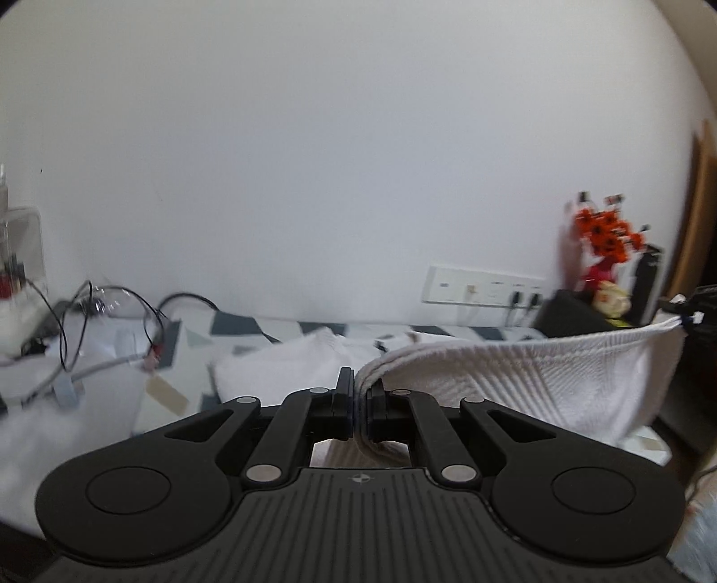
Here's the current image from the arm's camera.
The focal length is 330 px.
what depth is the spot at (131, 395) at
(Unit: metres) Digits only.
0.385
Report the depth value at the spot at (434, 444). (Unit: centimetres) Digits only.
7.2
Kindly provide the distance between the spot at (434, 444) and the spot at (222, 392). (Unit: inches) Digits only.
18.1
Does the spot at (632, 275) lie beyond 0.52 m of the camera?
yes
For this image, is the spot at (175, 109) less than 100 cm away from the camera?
yes
